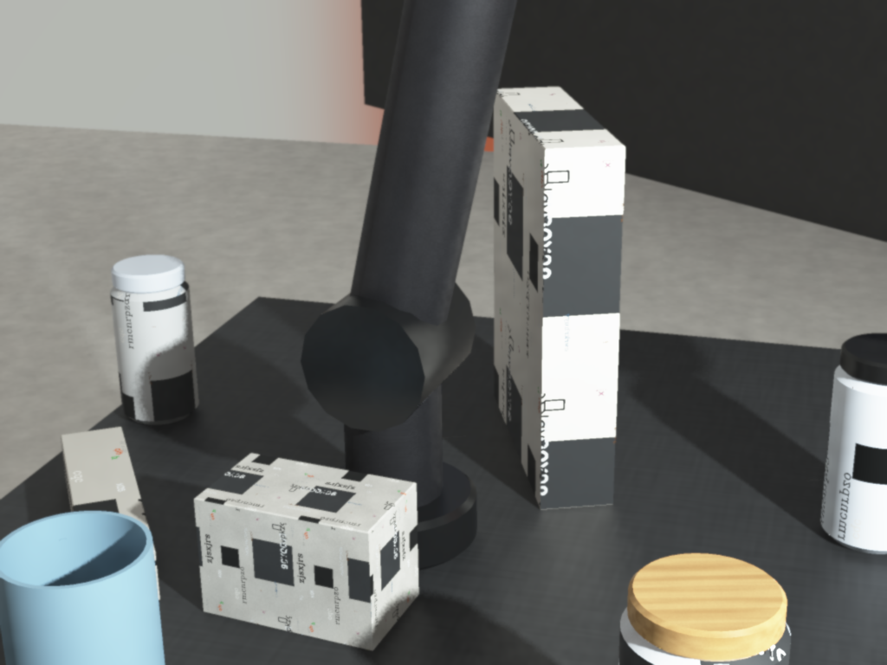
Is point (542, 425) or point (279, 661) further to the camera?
point (542, 425)

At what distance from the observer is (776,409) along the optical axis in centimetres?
113.1

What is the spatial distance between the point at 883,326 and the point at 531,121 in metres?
2.753

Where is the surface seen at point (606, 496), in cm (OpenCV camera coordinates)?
(11.5, 11.6, 97.9)

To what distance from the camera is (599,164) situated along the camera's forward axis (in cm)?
89.2

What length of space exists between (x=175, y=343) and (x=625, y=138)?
4001 millimetres

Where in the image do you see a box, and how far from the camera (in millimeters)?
[557,292], 919 millimeters

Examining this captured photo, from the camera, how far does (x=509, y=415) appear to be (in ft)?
3.570

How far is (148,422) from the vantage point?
1.117m

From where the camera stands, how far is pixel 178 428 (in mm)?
1114

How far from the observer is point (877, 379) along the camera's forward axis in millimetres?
870

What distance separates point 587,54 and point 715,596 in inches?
178.84

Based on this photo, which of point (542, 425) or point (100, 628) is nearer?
point (100, 628)

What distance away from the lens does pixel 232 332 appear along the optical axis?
4.320 feet

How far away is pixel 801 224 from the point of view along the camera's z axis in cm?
435.1

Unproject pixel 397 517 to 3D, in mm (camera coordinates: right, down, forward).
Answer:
(-27, 110, 824)

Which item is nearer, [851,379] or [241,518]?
[241,518]

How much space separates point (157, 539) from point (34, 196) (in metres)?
4.090
